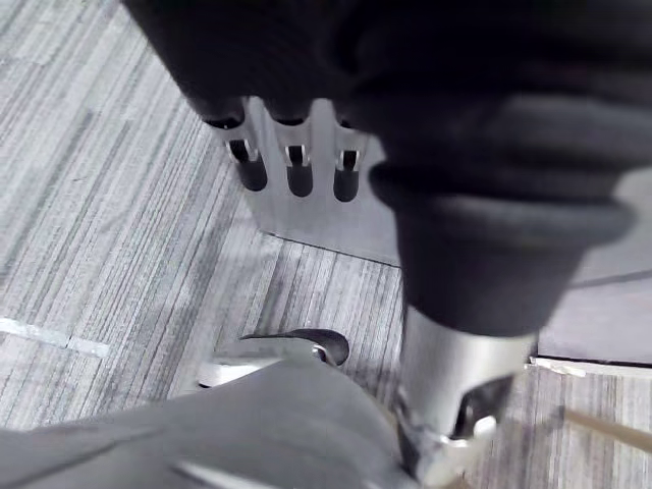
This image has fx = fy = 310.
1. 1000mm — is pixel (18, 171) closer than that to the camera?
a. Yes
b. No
a.
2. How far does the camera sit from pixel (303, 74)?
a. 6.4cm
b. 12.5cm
a.
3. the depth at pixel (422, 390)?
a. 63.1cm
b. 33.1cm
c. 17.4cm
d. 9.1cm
d.
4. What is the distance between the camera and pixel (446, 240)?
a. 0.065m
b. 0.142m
a.
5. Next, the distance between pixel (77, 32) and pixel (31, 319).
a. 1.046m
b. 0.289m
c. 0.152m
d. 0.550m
d.
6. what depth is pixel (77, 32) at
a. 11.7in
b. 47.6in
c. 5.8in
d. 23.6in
d.
